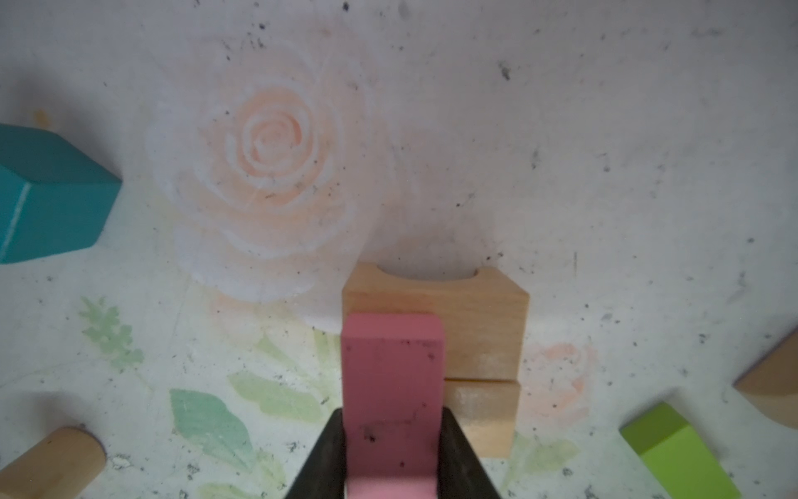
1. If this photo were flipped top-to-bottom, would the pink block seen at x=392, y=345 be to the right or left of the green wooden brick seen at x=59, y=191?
right
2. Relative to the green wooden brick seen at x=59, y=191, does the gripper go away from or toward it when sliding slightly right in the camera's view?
away from
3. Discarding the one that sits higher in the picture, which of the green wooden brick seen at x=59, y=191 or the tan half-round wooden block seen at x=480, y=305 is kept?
the tan half-round wooden block
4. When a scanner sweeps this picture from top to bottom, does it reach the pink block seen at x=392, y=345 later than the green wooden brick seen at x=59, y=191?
yes
